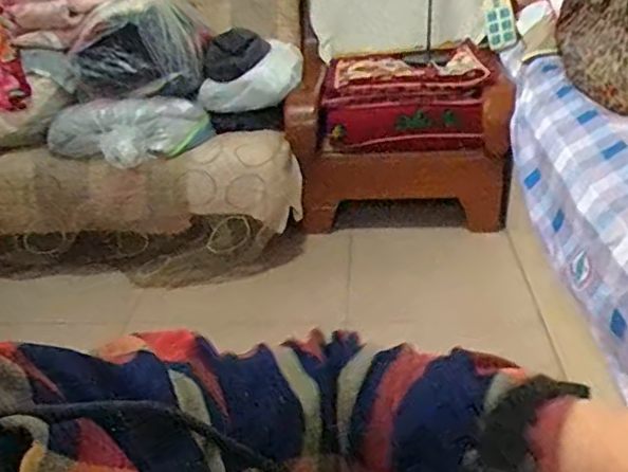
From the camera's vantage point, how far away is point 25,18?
1576 millimetres

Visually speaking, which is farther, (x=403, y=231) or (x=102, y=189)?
(x=403, y=231)

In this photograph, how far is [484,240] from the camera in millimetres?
1981

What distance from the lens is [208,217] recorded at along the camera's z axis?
1744 mm

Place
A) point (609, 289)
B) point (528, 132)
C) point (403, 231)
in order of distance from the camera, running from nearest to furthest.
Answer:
1. point (609, 289)
2. point (528, 132)
3. point (403, 231)

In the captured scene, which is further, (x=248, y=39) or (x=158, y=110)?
(x=248, y=39)

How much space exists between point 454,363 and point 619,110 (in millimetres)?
1312

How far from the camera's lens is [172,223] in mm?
1750

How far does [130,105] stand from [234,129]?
12.18 inches

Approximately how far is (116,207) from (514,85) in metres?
1.18

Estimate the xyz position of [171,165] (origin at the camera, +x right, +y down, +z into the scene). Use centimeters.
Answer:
(-37.2, -18.4, 164.1)

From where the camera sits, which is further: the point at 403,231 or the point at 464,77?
the point at 403,231

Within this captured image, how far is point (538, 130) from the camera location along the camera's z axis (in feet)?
5.24

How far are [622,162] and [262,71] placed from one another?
1.03 meters

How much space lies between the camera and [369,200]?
2.03 meters

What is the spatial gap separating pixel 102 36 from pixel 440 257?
118.6 centimetres

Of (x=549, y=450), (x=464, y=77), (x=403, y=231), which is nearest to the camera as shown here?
(x=549, y=450)

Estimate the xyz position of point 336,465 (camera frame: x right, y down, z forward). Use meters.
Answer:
(0.011, 0.112, 0.308)

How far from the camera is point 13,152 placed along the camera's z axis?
1656 mm

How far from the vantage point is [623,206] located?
3.726 ft

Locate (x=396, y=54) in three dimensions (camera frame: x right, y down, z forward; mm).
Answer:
(282, -616, 2131)

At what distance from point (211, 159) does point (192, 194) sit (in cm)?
11.2

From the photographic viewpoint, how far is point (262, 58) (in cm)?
187.8
